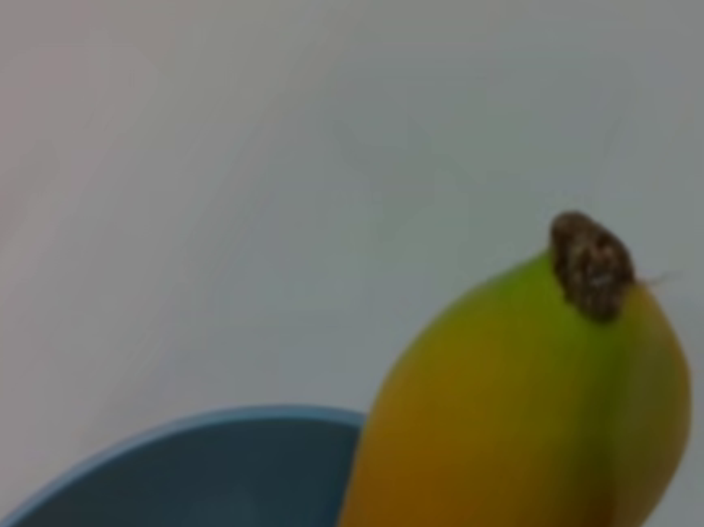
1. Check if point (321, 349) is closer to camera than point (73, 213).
Yes.
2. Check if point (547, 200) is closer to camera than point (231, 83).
Yes.
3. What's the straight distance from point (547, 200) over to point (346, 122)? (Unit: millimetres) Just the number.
83
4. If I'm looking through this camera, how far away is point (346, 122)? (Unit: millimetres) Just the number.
356
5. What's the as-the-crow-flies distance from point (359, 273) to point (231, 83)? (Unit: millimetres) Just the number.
110
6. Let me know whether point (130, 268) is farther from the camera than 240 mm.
Yes.
